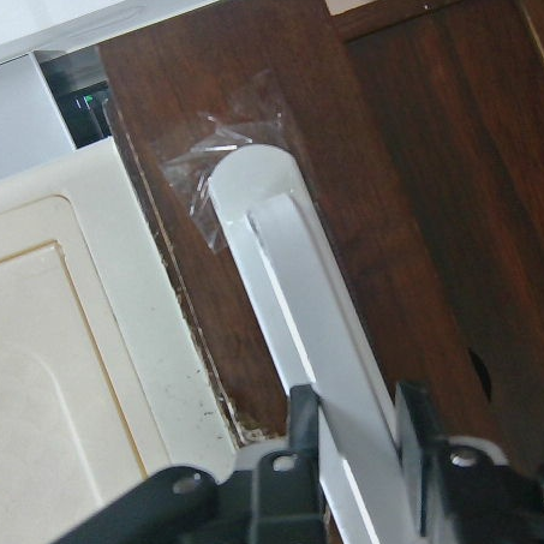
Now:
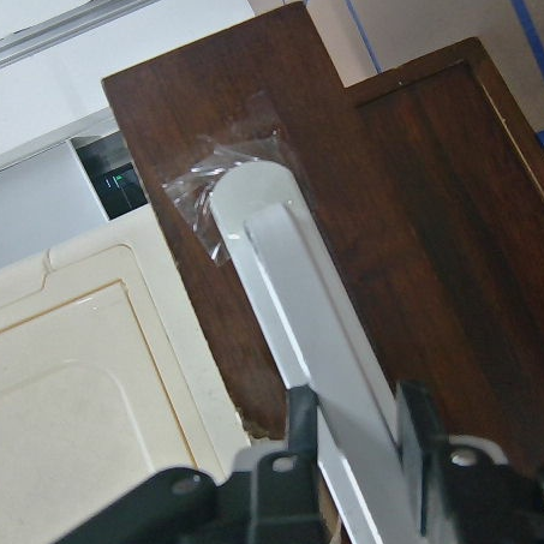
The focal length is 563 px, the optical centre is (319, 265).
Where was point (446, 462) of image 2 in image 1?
on the gripper
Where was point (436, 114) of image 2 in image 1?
[467, 51]
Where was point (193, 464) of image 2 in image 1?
[144, 473]
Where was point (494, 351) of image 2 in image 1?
[516, 352]
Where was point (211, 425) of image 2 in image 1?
[167, 428]
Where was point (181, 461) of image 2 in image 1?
[129, 470]
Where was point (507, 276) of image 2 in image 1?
[538, 262]
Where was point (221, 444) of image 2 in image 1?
[179, 452]
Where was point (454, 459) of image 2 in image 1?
on the gripper
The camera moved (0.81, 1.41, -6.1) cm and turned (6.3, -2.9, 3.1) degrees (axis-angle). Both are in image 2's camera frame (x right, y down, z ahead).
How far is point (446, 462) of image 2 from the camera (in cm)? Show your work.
Same point in image 1: it moves with the camera, so can't triangulate
Estimated depth ≈ 10.8 cm
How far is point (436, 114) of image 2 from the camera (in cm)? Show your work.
Same point in image 1: (467, 51)
Lens distortion: small
Corrected for the turn = (467, 51) rotated by (-6.3, 2.9, -3.1) degrees = (482, 109)
Disparity in x = 482 - 436 = 46 px
Pixels from centre = 482 - 319 = 163 px
Depth = (focal length * move right - pixels from centre * move ahead) / disparity = (563 * 0.81 - 163 * (-6.1)) / 46 = (456.03 - (-994.3)) / 46 = 1450.33 / 46 = 31.5 cm
